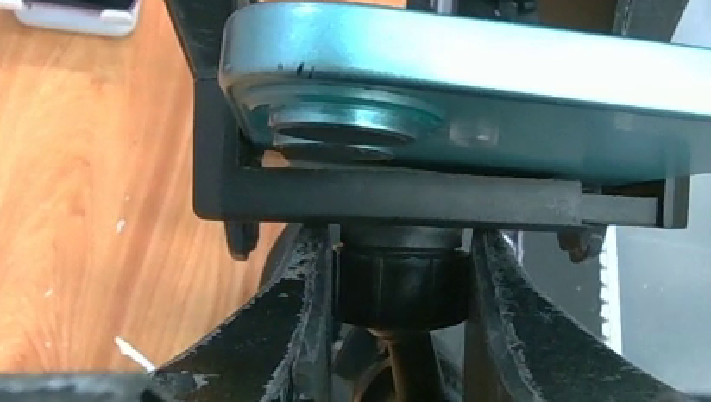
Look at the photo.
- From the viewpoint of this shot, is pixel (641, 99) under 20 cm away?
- yes
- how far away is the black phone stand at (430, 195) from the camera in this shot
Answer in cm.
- around 12.0 cm
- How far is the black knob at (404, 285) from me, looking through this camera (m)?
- around 0.129 m
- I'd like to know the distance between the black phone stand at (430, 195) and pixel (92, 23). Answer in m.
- around 0.340 m
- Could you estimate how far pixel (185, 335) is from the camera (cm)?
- around 38.5 cm
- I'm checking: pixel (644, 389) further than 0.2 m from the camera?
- no
